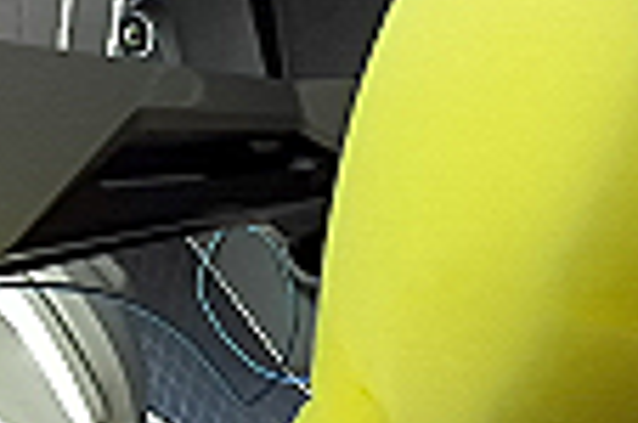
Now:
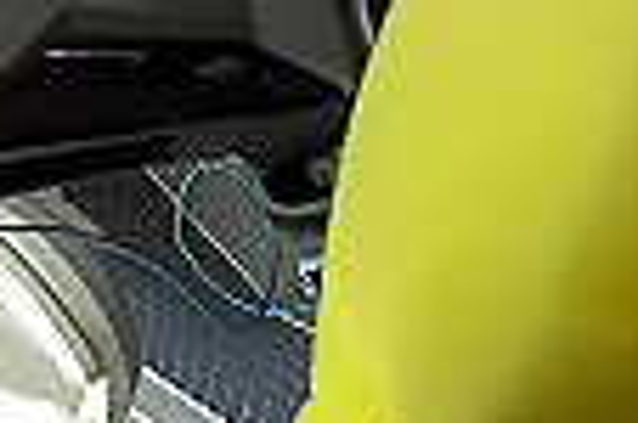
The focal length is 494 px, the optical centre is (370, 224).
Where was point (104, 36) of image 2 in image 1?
[165, 133]
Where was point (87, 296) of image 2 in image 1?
[105, 342]
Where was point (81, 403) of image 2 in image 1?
out of view
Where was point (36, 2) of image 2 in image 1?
[110, 107]
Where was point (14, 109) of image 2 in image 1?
[77, 207]
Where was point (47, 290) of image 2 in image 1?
[67, 333]
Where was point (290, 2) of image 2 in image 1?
[336, 95]
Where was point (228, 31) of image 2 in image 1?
[278, 124]
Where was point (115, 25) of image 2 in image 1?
[177, 123]
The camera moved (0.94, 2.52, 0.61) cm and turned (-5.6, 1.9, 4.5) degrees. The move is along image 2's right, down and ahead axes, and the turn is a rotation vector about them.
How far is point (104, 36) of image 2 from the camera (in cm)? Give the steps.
Match in image 1: (165, 133)
Lens distortion: small
Without the rotation = (165, 133) rotated by (5.6, -1.9, -4.5) degrees = (132, 98)
Parallax in y = 98 - 36 = 62 px
Pixels from centre = 98 - 224 = -126 px
Depth = (focal length * move down - pixels from centre * move ahead) / parallax = (494 * 2.52 - (-126) * 0.61) / 62 = (1244.88 - (-76.86)) / 62 = 1321.74 / 62 = 21.3 cm
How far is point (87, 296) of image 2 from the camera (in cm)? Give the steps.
Match in image 1: (105, 342)
Lens distortion: small
Without the rotation = (105, 342) rotated by (5.6, -1.9, -4.5) degrees = (97, 315)
Parallax in y = 315 - 296 = 19 px
Pixels from centre = 315 - 224 = 91 px
Depth = (focal length * move down - pixels from centre * move ahead) / parallax = (494 * 2.52 - 91 * 0.61) / 19 = (1244.88 - 55.51) / 19 = 1189.37 / 19 = 62.6 cm
